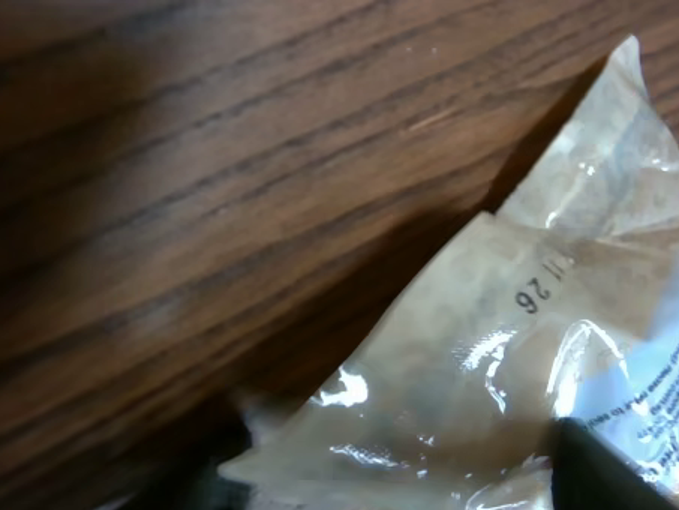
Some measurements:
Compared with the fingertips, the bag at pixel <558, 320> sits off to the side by 3 centimetres to the right.
